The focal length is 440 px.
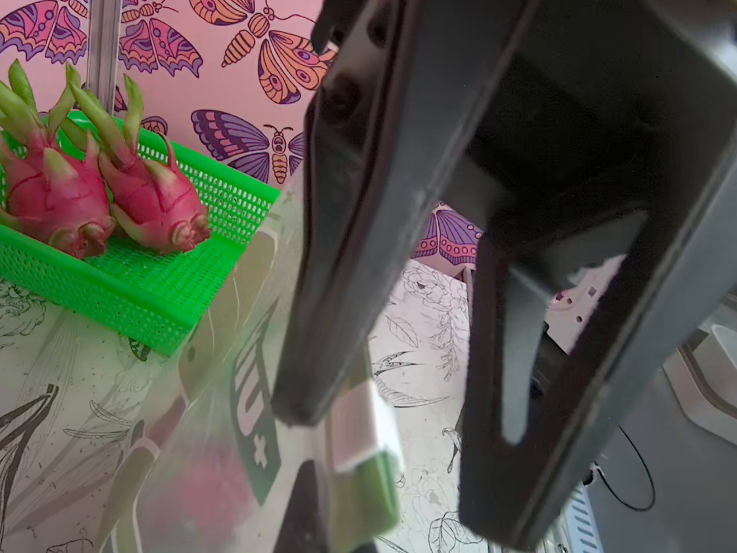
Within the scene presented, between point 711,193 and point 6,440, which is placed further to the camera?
point 6,440

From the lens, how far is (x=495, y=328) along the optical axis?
10.6 centimetres

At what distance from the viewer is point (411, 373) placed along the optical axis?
57.8 cm

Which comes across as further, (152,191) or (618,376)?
(152,191)

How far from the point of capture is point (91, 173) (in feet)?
1.472

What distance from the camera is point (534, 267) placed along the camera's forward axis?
117 millimetres

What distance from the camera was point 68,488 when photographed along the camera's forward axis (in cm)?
33.5

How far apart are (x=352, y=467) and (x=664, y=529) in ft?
2.070

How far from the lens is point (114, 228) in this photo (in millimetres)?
517

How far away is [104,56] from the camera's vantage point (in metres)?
0.684

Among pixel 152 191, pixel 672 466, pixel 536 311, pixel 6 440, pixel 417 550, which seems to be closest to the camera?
pixel 536 311

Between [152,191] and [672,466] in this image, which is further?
[672,466]

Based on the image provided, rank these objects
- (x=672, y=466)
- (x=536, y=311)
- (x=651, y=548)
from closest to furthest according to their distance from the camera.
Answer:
1. (x=536, y=311)
2. (x=651, y=548)
3. (x=672, y=466)

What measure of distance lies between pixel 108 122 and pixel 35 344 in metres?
0.234

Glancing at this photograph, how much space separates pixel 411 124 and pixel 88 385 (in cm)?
44.1

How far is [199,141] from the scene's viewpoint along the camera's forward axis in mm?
764

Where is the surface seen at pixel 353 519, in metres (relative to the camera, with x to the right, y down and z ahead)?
(-0.003, 0.037, 0.077)

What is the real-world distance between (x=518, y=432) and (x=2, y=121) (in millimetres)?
559

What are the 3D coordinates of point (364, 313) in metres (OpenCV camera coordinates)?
(-0.001, 0.005, 0.067)

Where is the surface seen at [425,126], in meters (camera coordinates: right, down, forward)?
(0.008, -0.021, 0.064)

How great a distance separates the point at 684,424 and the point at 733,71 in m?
0.811

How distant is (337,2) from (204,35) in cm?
68.2

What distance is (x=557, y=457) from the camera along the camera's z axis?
7.5 cm
